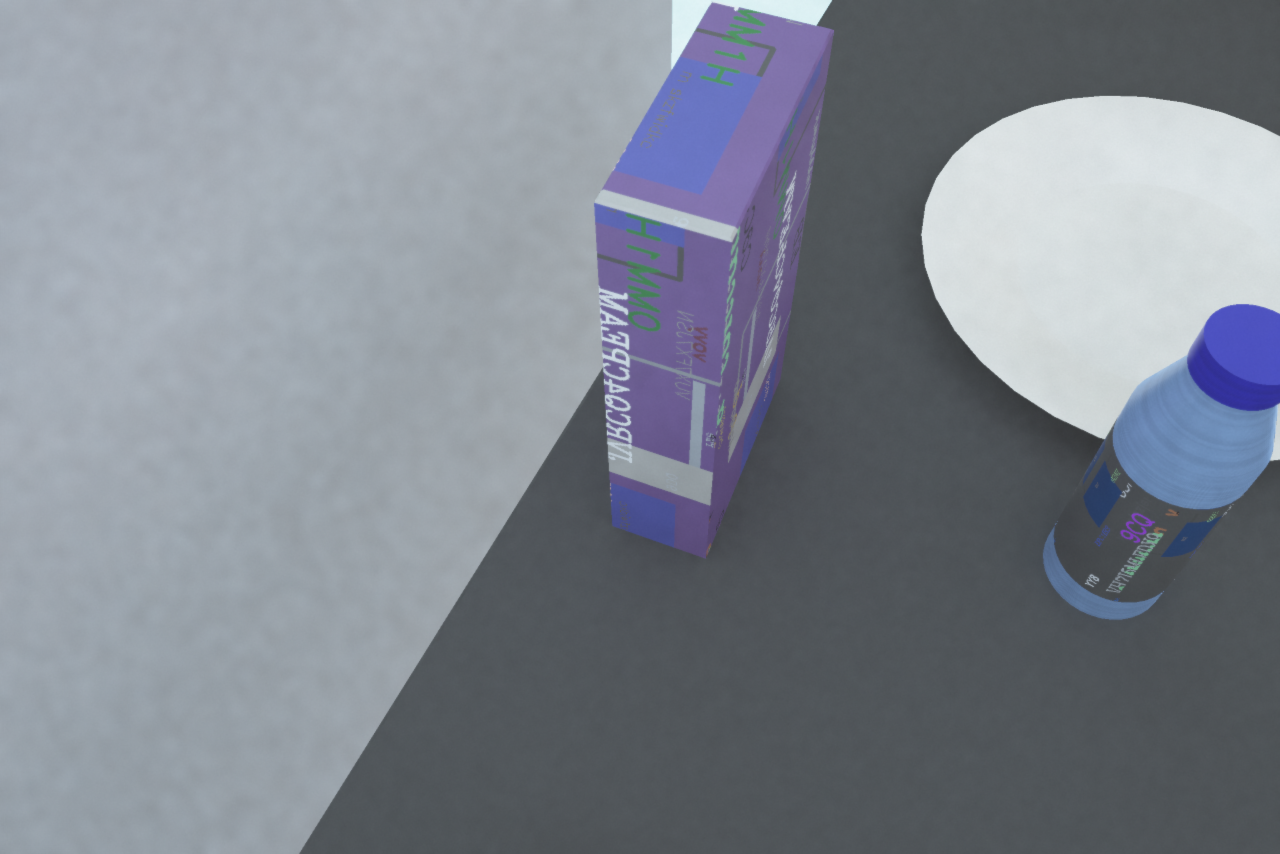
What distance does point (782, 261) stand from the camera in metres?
0.408

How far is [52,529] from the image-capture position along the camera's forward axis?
0.570 metres

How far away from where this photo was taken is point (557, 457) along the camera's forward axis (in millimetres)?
489

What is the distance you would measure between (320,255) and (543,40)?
0.275 meters

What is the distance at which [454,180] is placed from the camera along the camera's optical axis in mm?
817

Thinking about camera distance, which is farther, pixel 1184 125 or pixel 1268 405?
pixel 1184 125

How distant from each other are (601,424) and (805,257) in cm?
13.3

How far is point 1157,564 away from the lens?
408 millimetres

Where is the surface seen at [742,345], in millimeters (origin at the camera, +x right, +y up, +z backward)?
(33, 27, -382)

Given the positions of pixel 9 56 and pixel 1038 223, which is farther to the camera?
pixel 1038 223

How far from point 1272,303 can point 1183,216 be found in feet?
0.196

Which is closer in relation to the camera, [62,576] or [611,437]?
[611,437]

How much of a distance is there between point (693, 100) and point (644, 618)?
20.0 centimetres

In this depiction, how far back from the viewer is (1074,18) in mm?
646

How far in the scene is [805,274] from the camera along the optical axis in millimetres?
544

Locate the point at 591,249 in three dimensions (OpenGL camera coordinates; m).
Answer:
(-0.046, 0.170, -1.120)

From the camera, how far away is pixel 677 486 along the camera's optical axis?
1.393 ft
